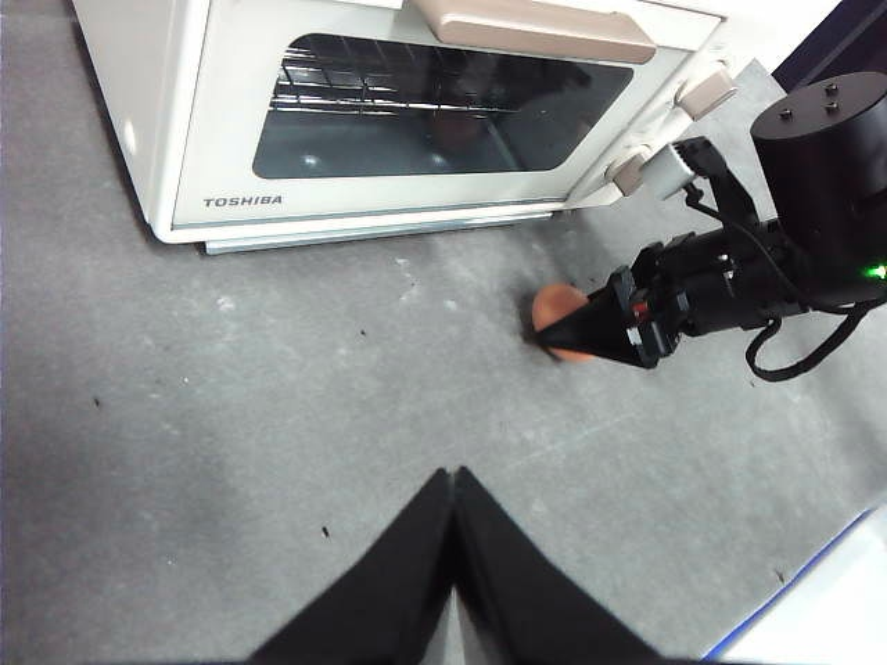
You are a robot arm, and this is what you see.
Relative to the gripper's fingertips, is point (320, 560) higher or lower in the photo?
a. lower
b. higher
a
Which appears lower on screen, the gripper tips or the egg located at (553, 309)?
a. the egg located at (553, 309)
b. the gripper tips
b
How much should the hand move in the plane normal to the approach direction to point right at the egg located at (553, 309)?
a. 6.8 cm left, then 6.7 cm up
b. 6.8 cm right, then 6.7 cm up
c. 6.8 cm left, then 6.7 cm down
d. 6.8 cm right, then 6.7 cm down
d
